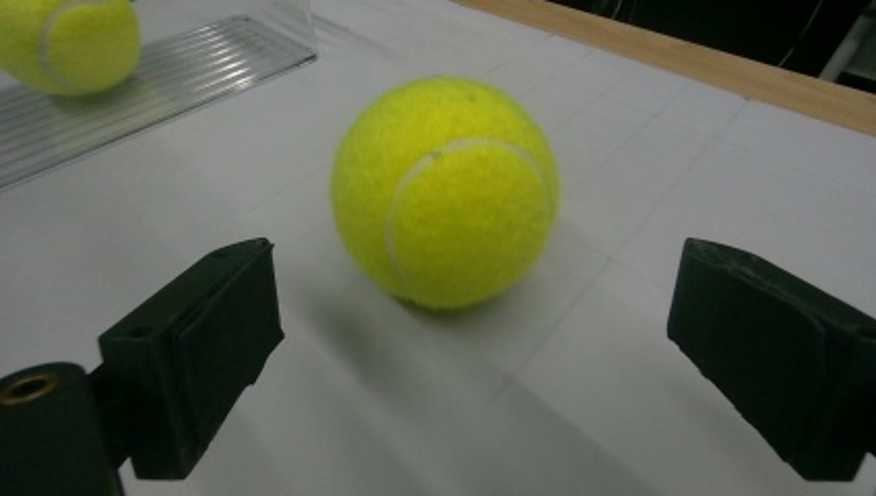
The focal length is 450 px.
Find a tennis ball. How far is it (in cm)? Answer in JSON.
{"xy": [445, 182], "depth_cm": 10.4}
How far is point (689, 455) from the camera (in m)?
0.115
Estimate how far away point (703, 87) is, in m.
0.243
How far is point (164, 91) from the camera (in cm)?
24.0
